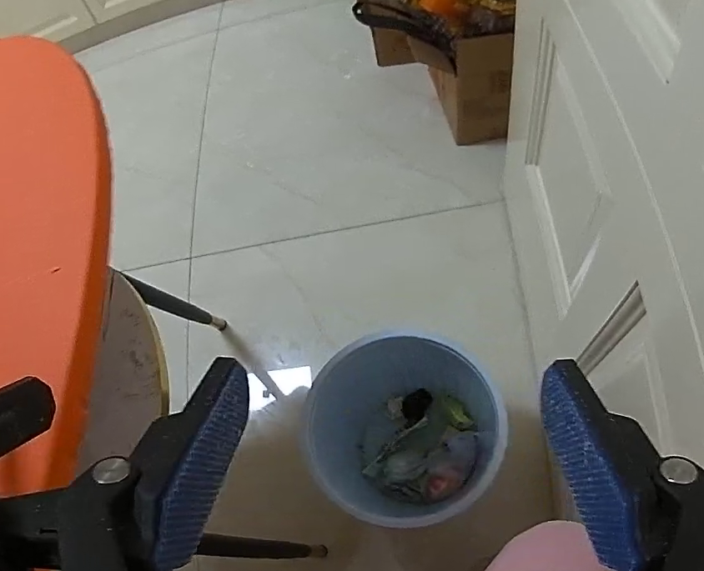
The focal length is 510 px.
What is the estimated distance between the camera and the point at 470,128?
1.03m

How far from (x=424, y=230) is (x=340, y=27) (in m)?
0.71

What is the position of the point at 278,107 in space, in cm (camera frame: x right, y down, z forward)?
(-19.2, -44.6, 124.2)

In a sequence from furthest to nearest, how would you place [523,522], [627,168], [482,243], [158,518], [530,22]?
[482,243]
[523,522]
[530,22]
[627,168]
[158,518]

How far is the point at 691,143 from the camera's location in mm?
237

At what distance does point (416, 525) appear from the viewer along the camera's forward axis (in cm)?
55.9

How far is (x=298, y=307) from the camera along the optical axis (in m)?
1.02

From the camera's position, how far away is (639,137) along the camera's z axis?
1.022 ft

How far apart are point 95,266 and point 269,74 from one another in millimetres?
1214

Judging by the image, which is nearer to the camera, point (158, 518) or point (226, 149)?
point (158, 518)

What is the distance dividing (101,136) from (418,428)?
678mm

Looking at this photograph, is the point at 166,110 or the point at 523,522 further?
the point at 166,110

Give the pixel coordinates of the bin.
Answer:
(329, 456)

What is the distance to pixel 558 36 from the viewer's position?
0.45m

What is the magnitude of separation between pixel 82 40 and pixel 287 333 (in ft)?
4.64

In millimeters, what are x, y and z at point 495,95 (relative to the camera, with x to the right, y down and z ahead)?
(281, -374, 940)

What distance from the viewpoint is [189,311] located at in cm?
90.5

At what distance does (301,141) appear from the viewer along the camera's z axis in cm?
118.4
